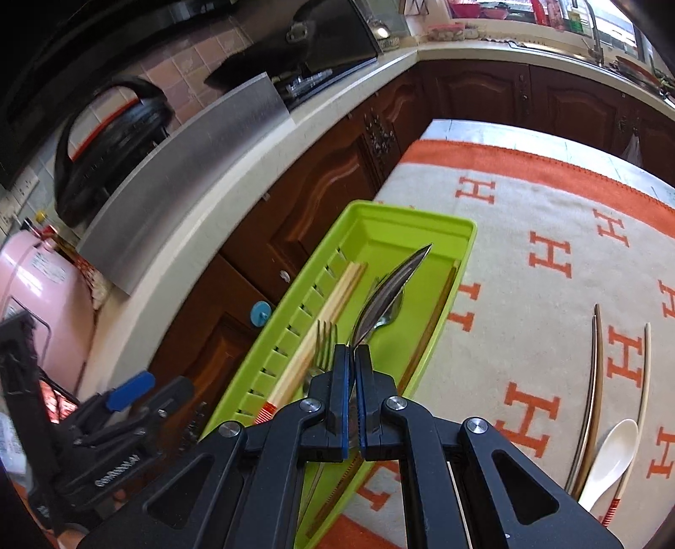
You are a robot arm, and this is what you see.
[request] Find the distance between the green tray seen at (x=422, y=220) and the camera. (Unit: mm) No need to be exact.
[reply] 206
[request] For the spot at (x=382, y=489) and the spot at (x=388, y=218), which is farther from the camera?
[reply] spot at (x=388, y=218)
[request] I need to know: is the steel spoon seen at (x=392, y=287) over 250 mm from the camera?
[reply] nope
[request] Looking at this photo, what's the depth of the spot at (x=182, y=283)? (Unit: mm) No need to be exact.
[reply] 224
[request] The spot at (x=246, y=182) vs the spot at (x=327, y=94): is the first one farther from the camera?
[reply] nope
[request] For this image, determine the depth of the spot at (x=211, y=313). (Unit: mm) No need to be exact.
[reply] 287
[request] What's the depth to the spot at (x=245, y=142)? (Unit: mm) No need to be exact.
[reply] 294
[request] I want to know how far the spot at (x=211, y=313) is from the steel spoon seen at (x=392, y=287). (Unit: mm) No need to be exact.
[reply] 254
